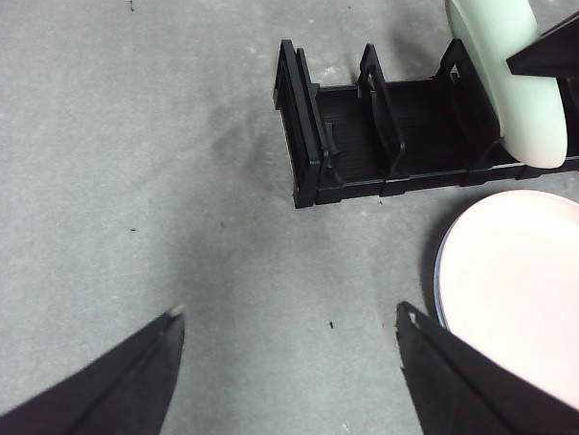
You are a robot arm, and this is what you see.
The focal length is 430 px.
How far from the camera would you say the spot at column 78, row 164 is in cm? 38.0 cm
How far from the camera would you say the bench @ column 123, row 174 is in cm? 38.1 cm
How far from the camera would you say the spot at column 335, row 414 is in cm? 32.7 cm
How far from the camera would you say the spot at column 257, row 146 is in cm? 40.8 cm
